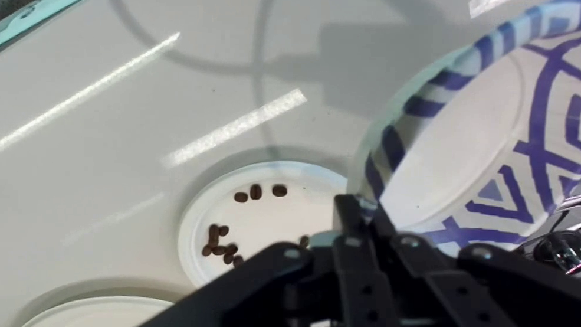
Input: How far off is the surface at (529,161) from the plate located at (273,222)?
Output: 16.7 cm.
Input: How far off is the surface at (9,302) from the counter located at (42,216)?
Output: 10.1 cm.
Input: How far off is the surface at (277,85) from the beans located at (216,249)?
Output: 13.6 cm.
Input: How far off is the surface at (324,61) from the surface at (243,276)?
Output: 17.6 cm.
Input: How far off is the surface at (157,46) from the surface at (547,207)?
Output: 22.5 cm.
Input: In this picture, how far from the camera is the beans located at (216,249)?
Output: 32.3 cm.
